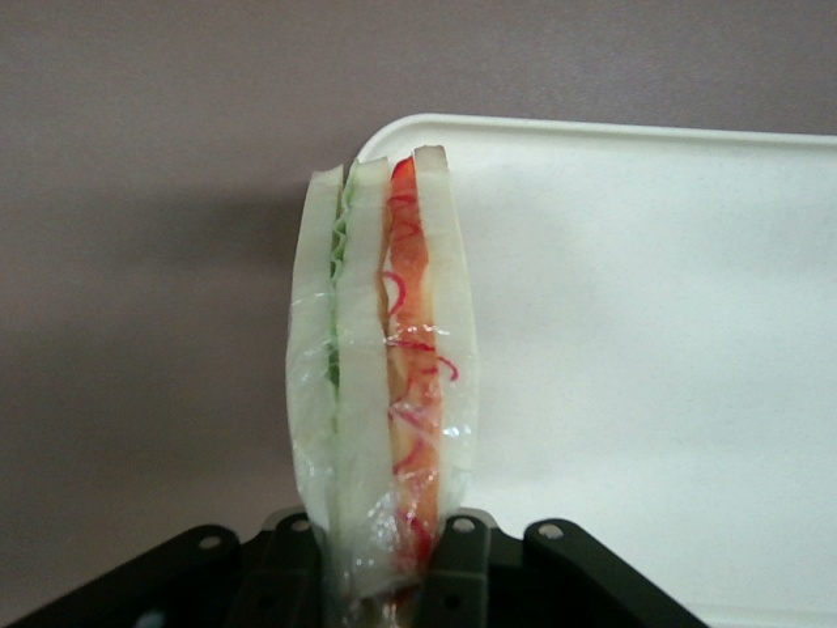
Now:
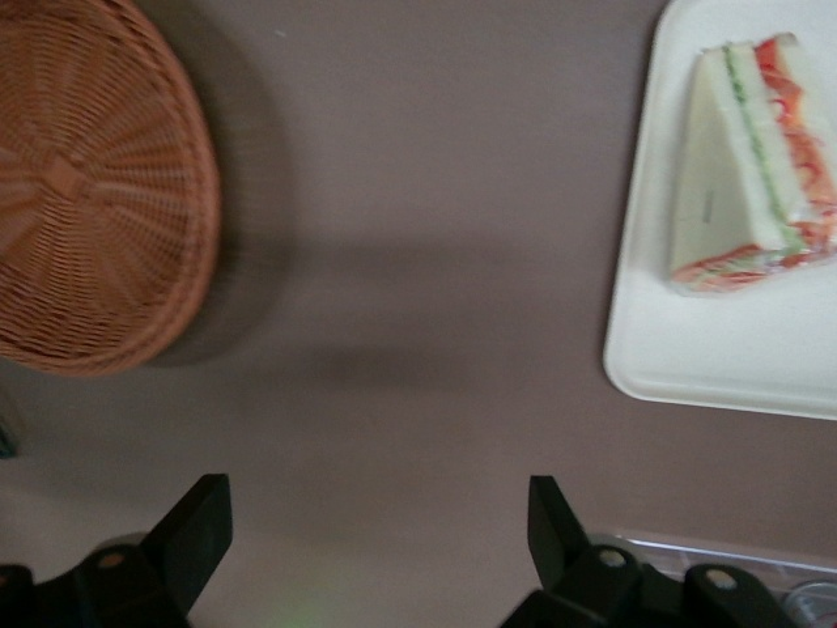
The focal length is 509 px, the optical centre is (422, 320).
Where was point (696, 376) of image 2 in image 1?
hidden
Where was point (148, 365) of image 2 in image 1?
out of view
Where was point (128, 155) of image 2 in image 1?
out of view
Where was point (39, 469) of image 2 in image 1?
out of view
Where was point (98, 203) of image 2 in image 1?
out of view
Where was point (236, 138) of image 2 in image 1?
out of view
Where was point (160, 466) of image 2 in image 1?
out of view
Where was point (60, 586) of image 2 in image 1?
on the gripper
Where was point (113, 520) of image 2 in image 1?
out of view
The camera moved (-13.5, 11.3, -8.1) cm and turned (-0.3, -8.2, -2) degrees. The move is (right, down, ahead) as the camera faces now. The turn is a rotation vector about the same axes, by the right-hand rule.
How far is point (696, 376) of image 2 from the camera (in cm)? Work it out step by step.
Match in image 1: hidden, so can't triangulate
Depth by eye ≈ 35.9 cm
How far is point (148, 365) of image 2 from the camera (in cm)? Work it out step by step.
Match in image 1: out of view, so can't triangulate
Depth by eye ≈ 44.4 cm
